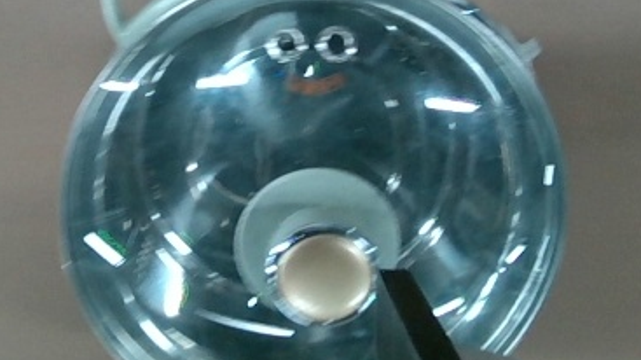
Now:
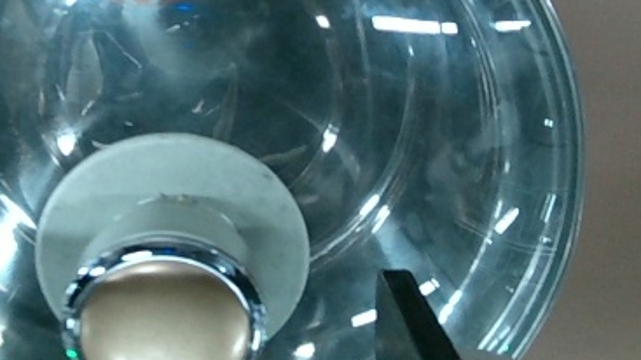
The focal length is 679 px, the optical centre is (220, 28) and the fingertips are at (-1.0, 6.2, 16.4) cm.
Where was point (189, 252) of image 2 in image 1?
[341, 234]
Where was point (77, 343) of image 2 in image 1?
[277, 285]
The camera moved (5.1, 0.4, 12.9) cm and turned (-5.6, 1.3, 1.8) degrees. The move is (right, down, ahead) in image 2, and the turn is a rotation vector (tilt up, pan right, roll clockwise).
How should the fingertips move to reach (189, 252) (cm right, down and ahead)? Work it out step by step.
Same point in image 1: (341, 234)
Lens distortion: small
Corrected for the turn = (341, 234) rotated by (5.6, -1.3, -1.8) degrees = (328, 159)
Shift in x = 328 - 189 = 139 px
Pixels from centre = 328 - 220 = 108 px
Depth = (focal length · move right - pixels from centre · move ahead) / shift = (679 · 5.1 - 108 · 12.9) / 139 = (3462.9 - 1393.2) / 139 = 2069.7 / 139 = 14.9 cm
Right of the camera = (x - centre x) · depth / focal length = (189 - 220) · 14.9 / 679 = -0.7 cm
Down from the camera = (y - centre y) · depth / focal length = (252 - 28) · 14.9 / 679 = 4.9 cm
From the fingertips = (right, down, depth) - fingertips = (-0.7, 4.9, 14.9) - (-1.0, 6.2, 16.4) = (0.3, -1.3, -1.5) cm
If I closed now, would that point be between the fingertips? maybe
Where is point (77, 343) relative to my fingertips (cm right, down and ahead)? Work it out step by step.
Same point in image 1: (277, 285)
Lens distortion: small
Corrected for the turn = (277, 285) rotated by (5.6, -1.3, -1.8) degrees = (267, 210)
Shift in x = 267 - 77 = 190 px
Pixels from centre = 267 - 220 = 47 px
Depth = (focal length · move right - pixels from centre · move ahead) / shift = (679 · 5.1 - 47 · 12.9) / 190 = (3462.9 - 606.3) / 190 = 2856.6 / 190 = 15.0 cm
Right of the camera = (x - centre x) · depth / focal length = (77 - 220) · 15.0 / 679 = -3.2 cm
Down from the camera = (y - centre y) · depth / focal length = (343 - 28) · 15.0 / 679 = 7.0 cm
From the fingertips = (right, down, depth) - fingertips = (-3.2, 7.0, 15.0) - (-1.0, 6.2, 16.4) = (-2.2, 0.8, -1.4) cm
If I closed now, would that point be between the fingertips? maybe
